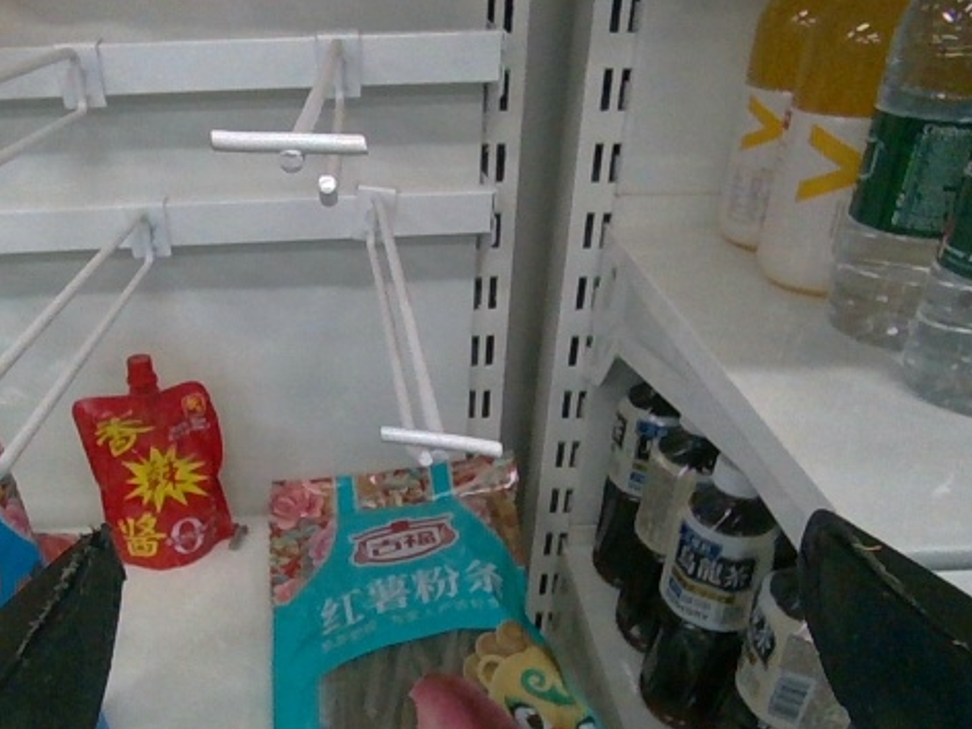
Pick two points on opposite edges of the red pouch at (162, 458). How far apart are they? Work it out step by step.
Physical span: about 9.3 cm
Edges: (97, 479), (221, 440)
Span in pixels = sqrt((221 - 97)^2 + (479 - 440)^2) = 130 px
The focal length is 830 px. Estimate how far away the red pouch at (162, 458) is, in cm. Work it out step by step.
Distance = focal length * physical span / span in pixels = 830 * 9.3 / 130 = 59.4 cm
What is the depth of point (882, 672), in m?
0.09
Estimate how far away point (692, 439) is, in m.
0.55
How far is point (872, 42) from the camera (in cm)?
40.6
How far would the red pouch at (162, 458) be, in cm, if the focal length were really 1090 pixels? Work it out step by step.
Distance = focal length * physical span / span in pixels = 1090 * 9.3 / 130 = 78.0 cm
